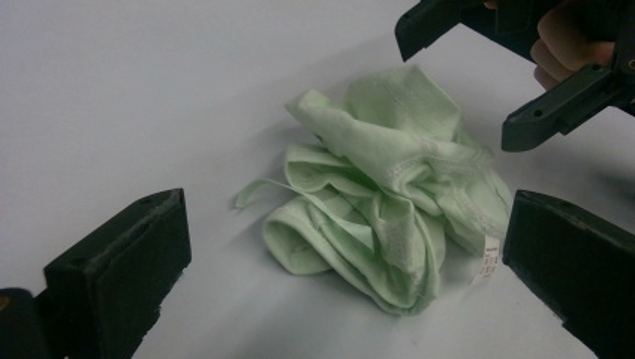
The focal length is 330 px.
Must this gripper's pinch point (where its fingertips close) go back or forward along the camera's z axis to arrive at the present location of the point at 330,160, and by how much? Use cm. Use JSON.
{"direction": "forward", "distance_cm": 4.2}

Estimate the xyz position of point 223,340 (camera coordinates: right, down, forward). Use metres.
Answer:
(-0.036, 0.062, 0.126)

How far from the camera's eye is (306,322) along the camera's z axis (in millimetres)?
138

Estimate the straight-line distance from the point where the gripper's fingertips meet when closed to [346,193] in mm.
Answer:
44

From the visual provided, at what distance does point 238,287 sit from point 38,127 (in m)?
0.131

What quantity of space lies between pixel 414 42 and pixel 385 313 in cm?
14.2

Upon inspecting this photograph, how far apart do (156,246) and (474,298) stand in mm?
162

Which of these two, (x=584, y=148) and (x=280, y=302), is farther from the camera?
(x=584, y=148)

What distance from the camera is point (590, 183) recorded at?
281 millimetres

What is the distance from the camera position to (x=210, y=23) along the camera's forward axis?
27.1 cm

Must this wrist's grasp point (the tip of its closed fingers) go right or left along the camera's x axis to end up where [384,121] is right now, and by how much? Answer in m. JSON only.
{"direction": "right", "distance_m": 0.021}

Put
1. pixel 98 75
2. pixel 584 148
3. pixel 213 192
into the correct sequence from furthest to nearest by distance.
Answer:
1. pixel 584 148
2. pixel 98 75
3. pixel 213 192

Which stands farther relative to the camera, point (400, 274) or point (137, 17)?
point (137, 17)

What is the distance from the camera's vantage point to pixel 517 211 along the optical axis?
85mm

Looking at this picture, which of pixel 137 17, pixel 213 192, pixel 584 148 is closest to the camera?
pixel 213 192

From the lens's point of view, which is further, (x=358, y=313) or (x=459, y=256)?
(x=459, y=256)

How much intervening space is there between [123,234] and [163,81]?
17.5 cm

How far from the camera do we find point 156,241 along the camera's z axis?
72 millimetres

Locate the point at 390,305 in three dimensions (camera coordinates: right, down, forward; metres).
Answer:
(0.033, 0.058, 0.149)

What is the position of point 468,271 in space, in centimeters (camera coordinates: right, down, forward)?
(8.4, 5.1, 18.0)

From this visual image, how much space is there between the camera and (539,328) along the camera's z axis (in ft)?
0.563

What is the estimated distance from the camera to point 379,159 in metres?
0.139

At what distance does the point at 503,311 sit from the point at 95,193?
212 millimetres

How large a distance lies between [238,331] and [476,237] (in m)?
0.117

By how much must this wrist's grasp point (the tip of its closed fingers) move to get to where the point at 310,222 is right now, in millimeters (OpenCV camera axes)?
(-13, 11, 29)

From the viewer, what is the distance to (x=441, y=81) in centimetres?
32.2

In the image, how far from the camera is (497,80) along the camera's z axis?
366 mm
